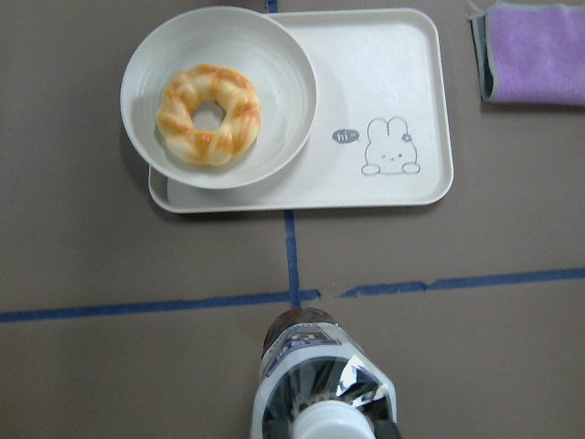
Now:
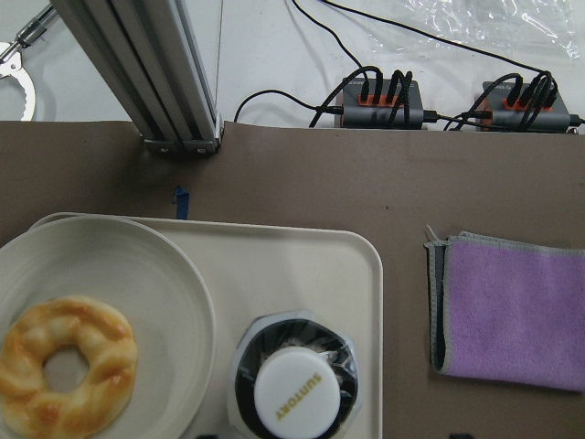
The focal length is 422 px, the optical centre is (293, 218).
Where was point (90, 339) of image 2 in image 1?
[225, 88]
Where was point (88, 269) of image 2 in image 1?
[210, 55]
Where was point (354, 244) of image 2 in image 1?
[413, 21]
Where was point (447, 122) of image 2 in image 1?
out of view
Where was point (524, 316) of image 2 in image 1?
[553, 55]
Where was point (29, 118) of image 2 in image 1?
out of view
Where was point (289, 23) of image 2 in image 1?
out of view
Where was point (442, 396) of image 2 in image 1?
[494, 121]
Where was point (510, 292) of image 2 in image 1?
[540, 40]
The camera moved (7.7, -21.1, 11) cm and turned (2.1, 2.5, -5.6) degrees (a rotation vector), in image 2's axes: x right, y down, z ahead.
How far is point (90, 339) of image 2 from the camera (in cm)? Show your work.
Match in image 1: (225, 88)
Lens distortion: small
Without the rotation = (225, 88) rotated by (-2.1, -2.5, 5.6) degrees = (219, 97)
Disparity in y = 97 - 339 = -242 px
Pixels from centre = 97 - 218 = -121 px
Depth = (focal length * move down - pixels from centre * move ahead) / disparity = (422 * (-21.1) - (-121) * 11) / (-242) = (-8904.2 - (-1331)) / (-242) = -7573.2 / (-242) = 31.3 cm
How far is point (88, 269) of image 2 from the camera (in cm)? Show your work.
Match in image 1: (210, 55)
Lens distortion: small
Without the rotation = (210, 55) rotated by (-2.1, -2.5, 5.6) degrees = (208, 63)
Disparity in y = 63 - 269 = -206 px
Pixels from centre = 63 - 218 = -155 px
Depth = (focal length * move down - pixels from centre * move ahead) / disparity = (422 * (-21.1) - (-155) * 11) / (-206) = (-8904.2 - (-1705)) / (-206) = -7199.2 / (-206) = 34.9 cm
